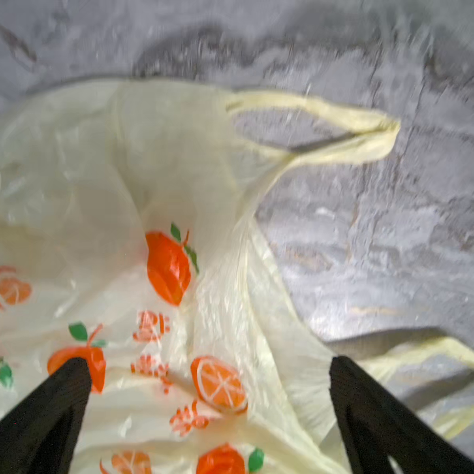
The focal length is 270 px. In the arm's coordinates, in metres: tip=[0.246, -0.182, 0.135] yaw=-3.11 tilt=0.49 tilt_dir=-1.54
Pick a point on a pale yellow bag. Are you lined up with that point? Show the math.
Pale yellow bag: pixel (68, 196)
Where the gripper would land: (213, 297)
Gap right in the image ≈ -0.107 m
Gap up in the image ≈ 0.071 m
Image right, in the arm's axes = (cos(yaw), sin(yaw)) = (cos(-3.11), sin(-3.11)) = (-1.000, -0.032)
Image up, in the arm's axes = (-sin(yaw), cos(yaw)) = (0.032, -1.000)
Move = gap right × image right + gap up × image up = -0.107 × (-1.000, -0.032) + 0.071 × (0.032, -1.000) = (0.109, -0.068) m
New position = tip + move = (0.246, -0.182) + (0.109, -0.068) = (0.355, -0.250) m
Length of the move = √(0.109² + (-0.068)²) = 0.128 m
Lined up (within 0.02 m)? 0.128 ≥ 0.02, so no
